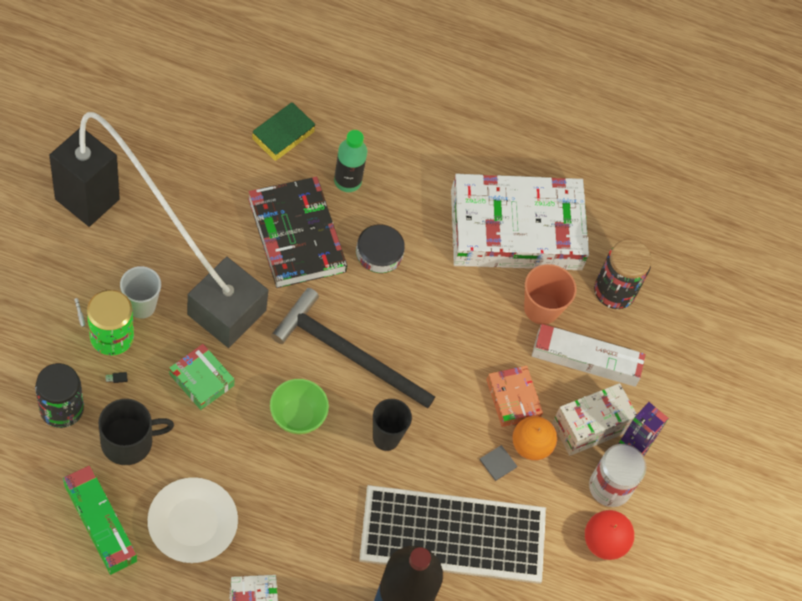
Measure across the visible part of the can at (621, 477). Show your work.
Actual span ≈ 7.2 cm
Edges: (599, 463), (636, 487)
Apparent span = sqrt((636 - 599)^2 + (487 - 463)^2) = 44 px
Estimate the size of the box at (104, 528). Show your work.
Actual span ≈ 17.7 cm
Edges: (75, 472), (125, 568)
Apparent span = sqrt((125 - 75)^2 + (568 - 472)^2) = 108 px
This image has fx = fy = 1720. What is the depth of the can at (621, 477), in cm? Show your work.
Depth = focal length * actual span / apparent span = 1720 * 7.2 / 44 = 281.5 cm
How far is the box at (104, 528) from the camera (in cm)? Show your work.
Depth = focal length * actual span / apparent span = 1720 * 17.7 / 108 = 281.9 cm
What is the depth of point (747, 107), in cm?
330.8
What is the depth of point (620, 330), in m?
3.059
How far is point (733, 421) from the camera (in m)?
3.004
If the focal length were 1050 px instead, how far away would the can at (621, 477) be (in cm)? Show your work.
Depth = focal length * actual span / apparent span = 1050 * 7.2 / 44 = 171.8 cm
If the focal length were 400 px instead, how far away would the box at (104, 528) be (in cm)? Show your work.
Depth = focal length * actual span / apparent span = 400 * 17.7 / 108 = 65.6 cm
